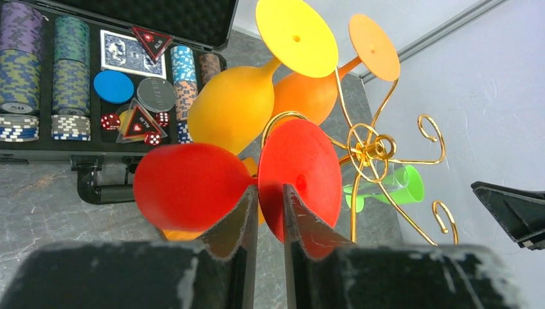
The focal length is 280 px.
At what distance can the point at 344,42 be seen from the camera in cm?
81.1

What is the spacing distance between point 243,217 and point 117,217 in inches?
14.72

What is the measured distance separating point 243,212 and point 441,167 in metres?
0.843

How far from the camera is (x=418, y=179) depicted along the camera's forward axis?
0.646 meters

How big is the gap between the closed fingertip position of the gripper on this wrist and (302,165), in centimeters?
2.2

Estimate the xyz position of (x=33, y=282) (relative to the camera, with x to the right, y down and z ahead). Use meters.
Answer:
(-0.027, 0.014, 0.030)

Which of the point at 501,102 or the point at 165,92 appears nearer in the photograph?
the point at 165,92

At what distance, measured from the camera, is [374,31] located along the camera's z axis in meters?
0.283

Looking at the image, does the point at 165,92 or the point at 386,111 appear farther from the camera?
the point at 386,111

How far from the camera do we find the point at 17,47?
0.327m

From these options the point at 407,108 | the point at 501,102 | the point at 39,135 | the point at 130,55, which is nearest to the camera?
the point at 39,135

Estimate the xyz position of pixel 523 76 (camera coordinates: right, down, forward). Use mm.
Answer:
(593, -188, 661)

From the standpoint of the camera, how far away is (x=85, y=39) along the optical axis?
1.251 feet

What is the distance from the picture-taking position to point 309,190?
0.514 ft

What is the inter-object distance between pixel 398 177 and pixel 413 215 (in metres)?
0.338

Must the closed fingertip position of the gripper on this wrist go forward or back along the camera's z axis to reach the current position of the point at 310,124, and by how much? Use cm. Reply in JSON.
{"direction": "forward", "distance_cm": 2.1}

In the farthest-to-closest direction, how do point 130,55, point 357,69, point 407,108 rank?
point 357,69 → point 407,108 → point 130,55

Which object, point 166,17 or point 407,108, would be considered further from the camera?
point 407,108

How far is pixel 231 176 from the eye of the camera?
20.9cm

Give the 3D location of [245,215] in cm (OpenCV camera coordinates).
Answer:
(-1.1, 2.1, 9.8)

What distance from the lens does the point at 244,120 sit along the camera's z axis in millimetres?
265

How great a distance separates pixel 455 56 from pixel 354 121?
329 mm

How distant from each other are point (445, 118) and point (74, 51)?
0.864 m

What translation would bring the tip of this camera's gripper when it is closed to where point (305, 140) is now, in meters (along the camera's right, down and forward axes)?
(0.019, -0.028, 0.015)

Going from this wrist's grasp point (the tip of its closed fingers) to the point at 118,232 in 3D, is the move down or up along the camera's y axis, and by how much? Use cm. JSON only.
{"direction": "down", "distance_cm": 9.0}

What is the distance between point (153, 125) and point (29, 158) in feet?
0.485

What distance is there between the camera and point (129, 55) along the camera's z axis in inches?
16.41
